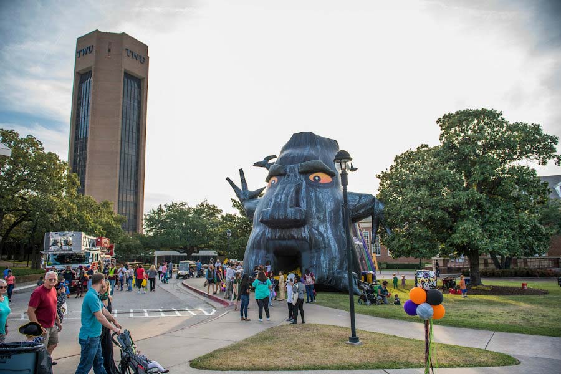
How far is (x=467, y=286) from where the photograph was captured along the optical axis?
24297 millimetres

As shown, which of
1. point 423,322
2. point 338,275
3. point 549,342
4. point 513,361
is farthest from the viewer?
point 338,275

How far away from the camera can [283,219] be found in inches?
782

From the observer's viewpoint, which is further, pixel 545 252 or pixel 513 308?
pixel 545 252

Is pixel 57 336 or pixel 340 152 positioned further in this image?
pixel 340 152

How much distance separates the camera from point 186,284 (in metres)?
28.8

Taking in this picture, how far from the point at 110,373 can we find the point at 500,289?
22.4 meters

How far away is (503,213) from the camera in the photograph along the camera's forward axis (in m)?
21.8

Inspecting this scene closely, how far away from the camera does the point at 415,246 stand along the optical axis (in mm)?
22969

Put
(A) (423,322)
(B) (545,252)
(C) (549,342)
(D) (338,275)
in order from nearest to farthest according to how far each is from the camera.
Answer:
(C) (549,342), (A) (423,322), (D) (338,275), (B) (545,252)

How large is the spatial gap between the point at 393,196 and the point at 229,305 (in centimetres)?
1329

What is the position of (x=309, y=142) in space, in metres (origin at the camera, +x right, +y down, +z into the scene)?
(1.66, -2.55, 23.50)

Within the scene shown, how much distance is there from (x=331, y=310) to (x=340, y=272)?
15.7ft

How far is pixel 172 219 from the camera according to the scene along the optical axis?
6844 cm

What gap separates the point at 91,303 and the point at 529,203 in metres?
23.2

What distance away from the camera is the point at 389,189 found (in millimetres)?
25656

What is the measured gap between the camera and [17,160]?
31.4m

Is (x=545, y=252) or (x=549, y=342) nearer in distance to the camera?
(x=549, y=342)

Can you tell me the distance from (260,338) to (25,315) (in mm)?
9631

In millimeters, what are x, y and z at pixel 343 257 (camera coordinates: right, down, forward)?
(3018, 3379, 19828)

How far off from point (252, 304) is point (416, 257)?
1178cm

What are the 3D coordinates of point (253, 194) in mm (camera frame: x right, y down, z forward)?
(-1728, 496, 26219)

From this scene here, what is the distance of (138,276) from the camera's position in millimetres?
22812
